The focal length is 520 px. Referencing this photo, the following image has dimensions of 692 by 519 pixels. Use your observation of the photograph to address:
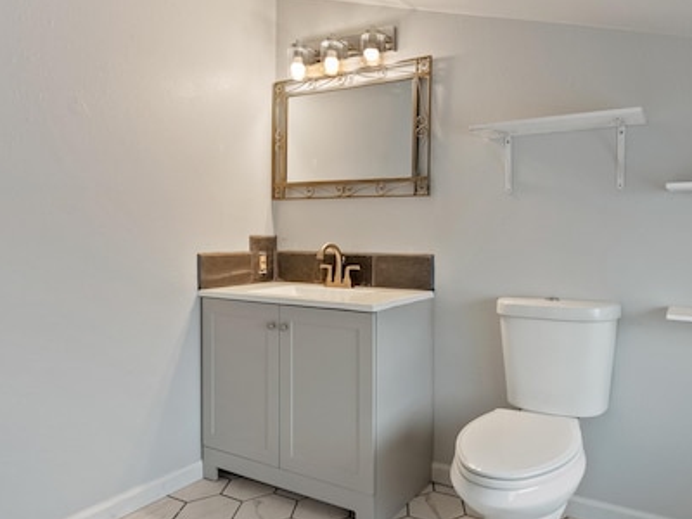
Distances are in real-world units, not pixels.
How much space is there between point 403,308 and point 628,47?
125 centimetres

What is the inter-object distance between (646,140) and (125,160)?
1.89 m

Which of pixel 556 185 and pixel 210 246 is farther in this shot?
pixel 210 246

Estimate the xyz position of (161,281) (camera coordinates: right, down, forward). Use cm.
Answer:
(-71, 8, 223)

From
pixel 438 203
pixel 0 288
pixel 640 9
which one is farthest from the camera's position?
pixel 438 203

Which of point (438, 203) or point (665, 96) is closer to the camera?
point (665, 96)

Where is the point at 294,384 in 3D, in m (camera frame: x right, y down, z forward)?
(-0.18, 0.48, 2.06)

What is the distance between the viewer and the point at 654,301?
1661mm

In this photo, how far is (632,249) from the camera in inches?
66.7

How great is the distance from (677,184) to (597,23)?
0.65m

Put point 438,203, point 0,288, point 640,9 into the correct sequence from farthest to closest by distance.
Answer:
point 438,203 > point 0,288 > point 640,9

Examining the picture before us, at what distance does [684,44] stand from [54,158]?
2.14 meters

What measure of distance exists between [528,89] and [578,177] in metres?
0.40

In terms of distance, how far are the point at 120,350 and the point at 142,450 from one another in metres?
0.41

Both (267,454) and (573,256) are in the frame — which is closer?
(573,256)

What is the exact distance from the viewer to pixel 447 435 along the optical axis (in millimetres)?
2165

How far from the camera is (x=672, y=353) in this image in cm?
164

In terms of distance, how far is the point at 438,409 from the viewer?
218 centimetres

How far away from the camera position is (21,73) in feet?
5.88

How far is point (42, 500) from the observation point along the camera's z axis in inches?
75.3

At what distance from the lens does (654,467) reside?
1.70 m

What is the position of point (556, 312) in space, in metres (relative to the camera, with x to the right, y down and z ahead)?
(0.71, 0.18, 1.67)

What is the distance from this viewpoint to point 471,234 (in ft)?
6.77
